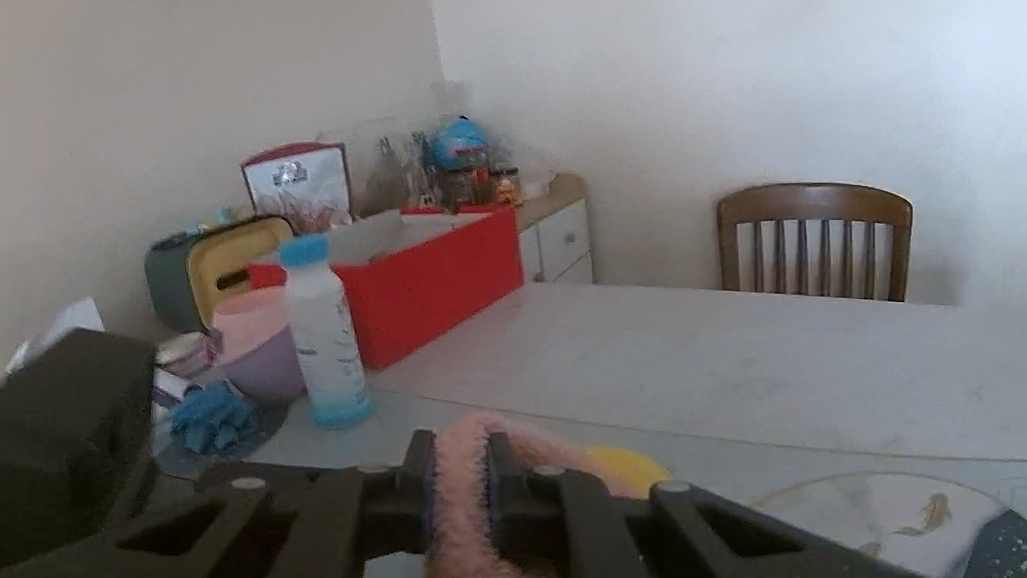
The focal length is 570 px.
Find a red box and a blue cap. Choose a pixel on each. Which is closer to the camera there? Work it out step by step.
Red box: at (426, 277), depth ≈ 59.6 cm
Blue cap: at (305, 251), depth ≈ 42.6 cm
Depths: 42.6 < 59.6
Closer to the camera: blue cap
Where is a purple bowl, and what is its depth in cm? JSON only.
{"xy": [259, 362], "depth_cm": 48.2}
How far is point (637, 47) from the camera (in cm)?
111.9
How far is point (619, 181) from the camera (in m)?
1.251
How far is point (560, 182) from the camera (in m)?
1.277
